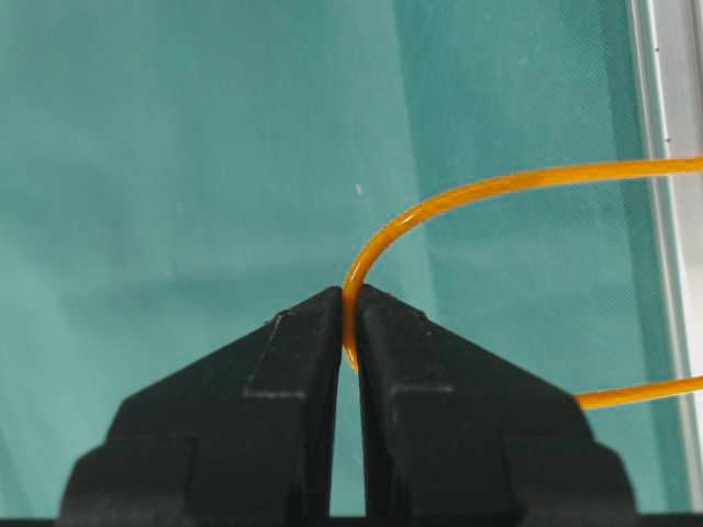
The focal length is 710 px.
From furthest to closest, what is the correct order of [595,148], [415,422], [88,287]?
[88,287], [595,148], [415,422]

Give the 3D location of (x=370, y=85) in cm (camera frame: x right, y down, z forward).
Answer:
(1.0, -7.9, 29.7)

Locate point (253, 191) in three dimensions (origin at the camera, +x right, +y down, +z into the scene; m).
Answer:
(-0.041, -0.037, 0.317)

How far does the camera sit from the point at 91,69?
0.33 m

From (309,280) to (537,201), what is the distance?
10.4 cm

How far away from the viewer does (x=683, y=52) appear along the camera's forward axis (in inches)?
9.53

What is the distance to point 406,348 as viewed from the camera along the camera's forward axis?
100 mm

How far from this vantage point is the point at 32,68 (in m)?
0.34

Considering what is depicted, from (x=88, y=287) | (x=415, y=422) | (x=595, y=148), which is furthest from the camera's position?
(x=88, y=287)

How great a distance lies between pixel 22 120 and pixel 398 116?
0.621 feet

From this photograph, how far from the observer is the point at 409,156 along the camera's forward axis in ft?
0.98

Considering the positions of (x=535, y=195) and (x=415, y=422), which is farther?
(x=535, y=195)

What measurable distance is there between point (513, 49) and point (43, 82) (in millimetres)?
220

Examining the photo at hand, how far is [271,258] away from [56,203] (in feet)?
0.39

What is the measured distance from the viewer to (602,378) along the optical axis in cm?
30.0

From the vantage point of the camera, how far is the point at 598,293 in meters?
0.29

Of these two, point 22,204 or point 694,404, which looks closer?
point 694,404

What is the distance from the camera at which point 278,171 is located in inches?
12.30

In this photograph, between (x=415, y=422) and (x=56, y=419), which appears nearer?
(x=415, y=422)

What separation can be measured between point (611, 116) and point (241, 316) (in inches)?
7.06

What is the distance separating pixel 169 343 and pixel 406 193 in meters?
0.14

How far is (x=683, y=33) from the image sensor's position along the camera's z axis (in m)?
0.24

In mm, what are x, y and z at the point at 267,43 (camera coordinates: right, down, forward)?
(-34, -99, 305)
